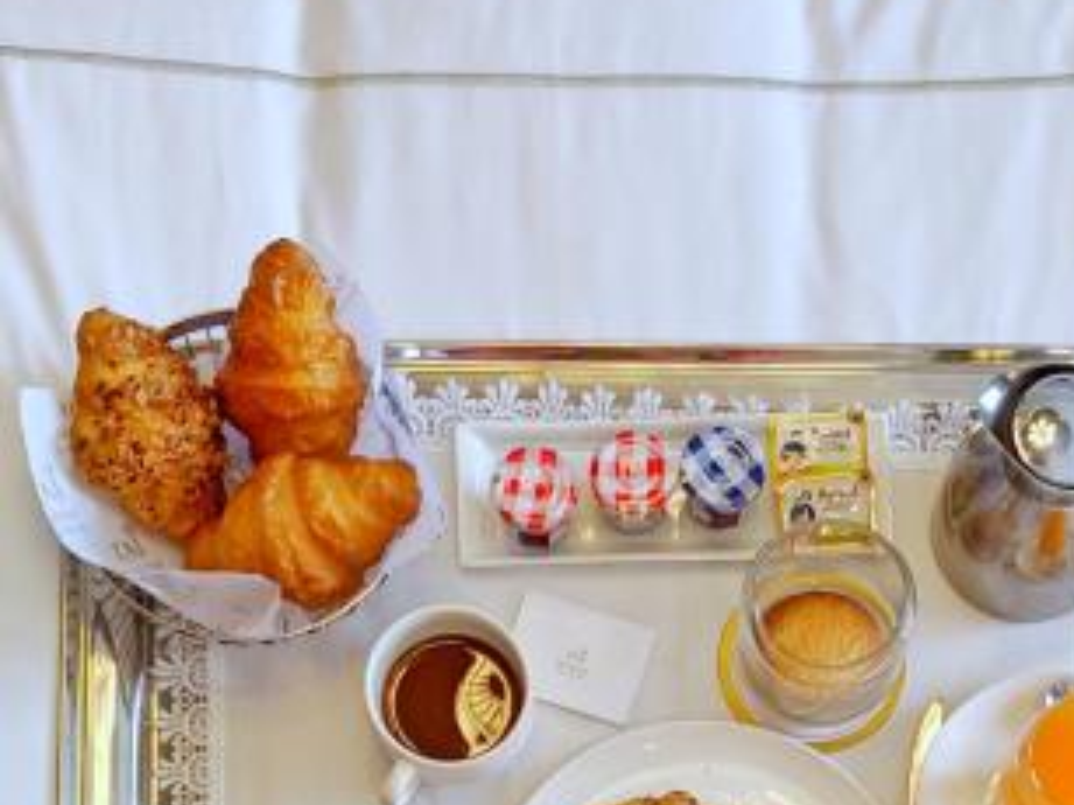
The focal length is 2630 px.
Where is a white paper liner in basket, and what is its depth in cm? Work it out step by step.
Position in the image: (162, 558)
Endpoints: (61, 540), (428, 456)
Size in the image = √((428 − 61)² + (540 − 456)²) = 376 px
True size ≈ 17.9 cm
Depth = focal length × true size / size in the image = 2630 × 17.9 / 376 = 125.2 cm
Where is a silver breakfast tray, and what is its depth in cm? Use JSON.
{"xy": [211, 712], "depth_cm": 128.4}
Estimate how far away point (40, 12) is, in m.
1.335
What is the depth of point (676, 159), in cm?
134.1
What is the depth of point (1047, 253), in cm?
134.0
